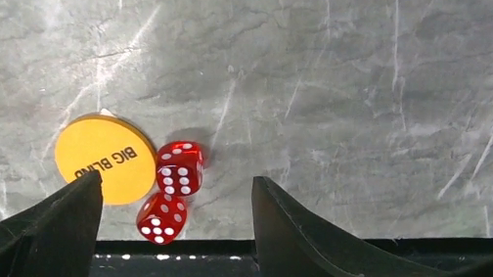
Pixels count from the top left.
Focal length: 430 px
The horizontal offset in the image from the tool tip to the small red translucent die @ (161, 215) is 0.8 cm to the left.
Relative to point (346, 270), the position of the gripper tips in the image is higher.
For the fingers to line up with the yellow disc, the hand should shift 3.4 cm to the left.
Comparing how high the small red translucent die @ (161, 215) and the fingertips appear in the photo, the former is lower.
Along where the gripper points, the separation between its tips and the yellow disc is 3.4 cm.
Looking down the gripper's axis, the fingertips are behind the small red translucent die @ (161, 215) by 1.0 cm.
